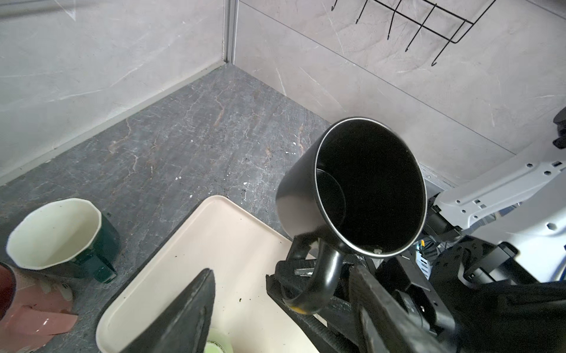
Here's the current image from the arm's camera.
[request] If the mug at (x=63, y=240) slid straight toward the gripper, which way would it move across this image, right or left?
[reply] right
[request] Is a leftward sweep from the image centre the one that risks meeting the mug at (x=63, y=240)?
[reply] yes
